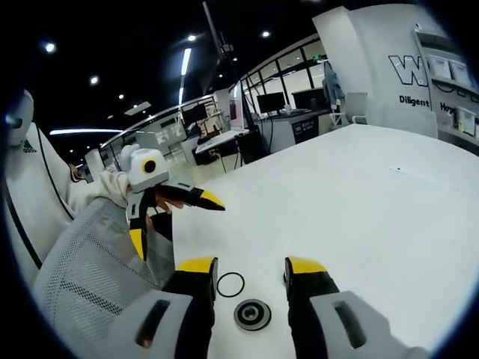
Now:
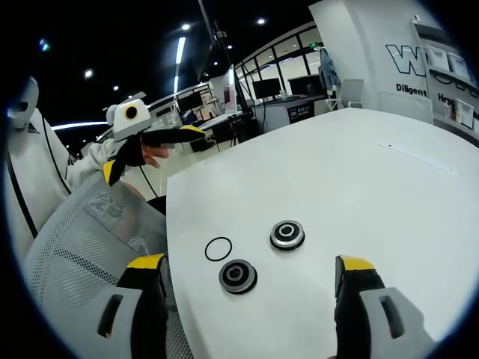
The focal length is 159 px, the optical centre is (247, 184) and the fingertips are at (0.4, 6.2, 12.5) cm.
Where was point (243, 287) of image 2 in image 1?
[259, 326]
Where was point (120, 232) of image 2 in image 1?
[128, 259]
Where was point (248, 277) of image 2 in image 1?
[263, 316]
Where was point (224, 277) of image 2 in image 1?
[239, 315]
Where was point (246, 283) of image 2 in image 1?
[261, 322]
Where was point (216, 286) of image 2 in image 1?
[231, 322]
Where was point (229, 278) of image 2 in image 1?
[244, 317]
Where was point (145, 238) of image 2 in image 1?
[152, 266]
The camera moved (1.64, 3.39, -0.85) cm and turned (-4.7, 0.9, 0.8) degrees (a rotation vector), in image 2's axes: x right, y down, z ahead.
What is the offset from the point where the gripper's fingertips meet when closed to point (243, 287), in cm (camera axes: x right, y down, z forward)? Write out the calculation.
Same point in image 1: (259, 326)
Lens distortion: too large to triangulate
Estimated depth ≈ 13.9 cm
Right of the camera ≈ -0.4 cm
Down from the camera ≈ 10.7 cm
Offset = (right, down, depth) − fingertips = (-0.4, 10.7, 13.9) − (0.4, 6.2, 12.5) = (-0.8, 4.5, 1.4) cm
Would closing now pinch that exact spot? no
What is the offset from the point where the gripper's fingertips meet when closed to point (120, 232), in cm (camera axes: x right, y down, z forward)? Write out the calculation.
Same point in image 1: (128, 259)
Lens distortion: too large to triangulate
Estimated depth ≈ 20.0 cm
Right of the camera ≈ -22.0 cm
Down from the camera ≈ 8.3 cm
Offset = (right, down, depth) − fingertips = (-22.0, 8.3, 20.0) − (0.4, 6.2, 12.5) = (-22.4, 2.1, 7.5) cm
Would closing now pinch that exact spot? no
